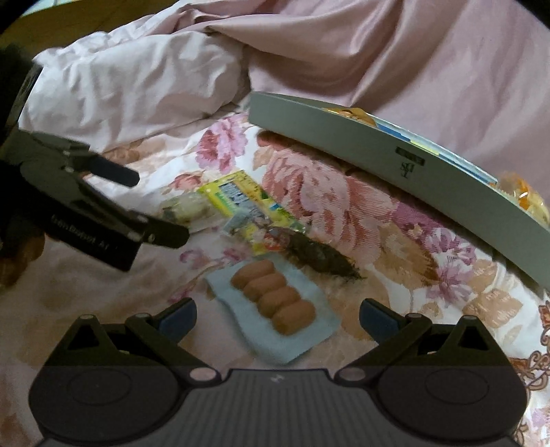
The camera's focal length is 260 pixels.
Now find how far pixel 396,95 is from pixel 396,356. In centimeters, please. No need to be exact.
=> 51 centimetres.
Report the depth value at pixel 396,95. In centimeters, please. No need to be exact.
=> 41 centimetres.
Can you measure pixel 278,260 to pixel 227,78 in centimeters? No need to be exact.
=> 35 centimetres.
Camera-to-pixel 227,78 range in centimeters? No need to be exact.
=> 36 centimetres.
Range to pixel 278,260 in centimeters? No need to be exact.
=> 20 centimetres.
What's the depth to pixel 396,356 in centimeters? No need to be exact.
=> 6 centimetres.
how far is pixel 421,296 from pixel 285,45 in real life
In centimeters, please. No need to be exact.
=> 39 centimetres.
